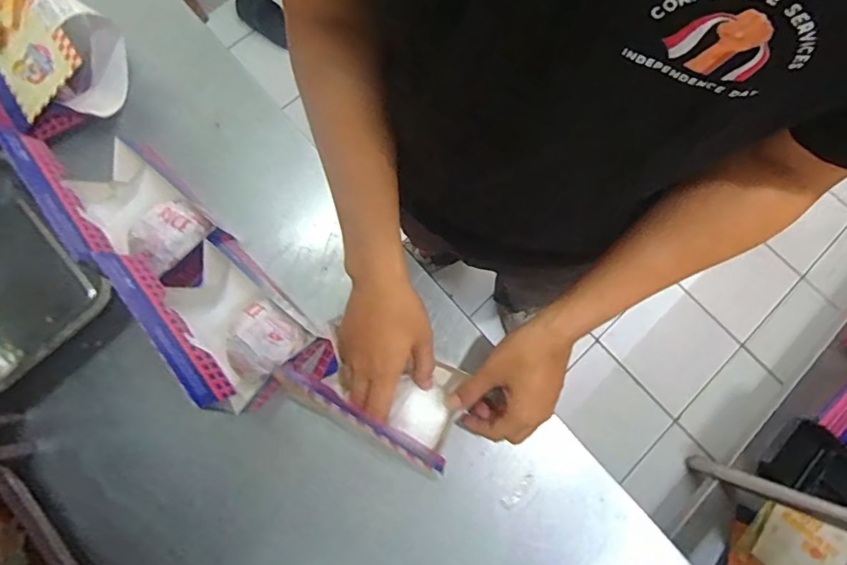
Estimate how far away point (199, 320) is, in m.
0.466
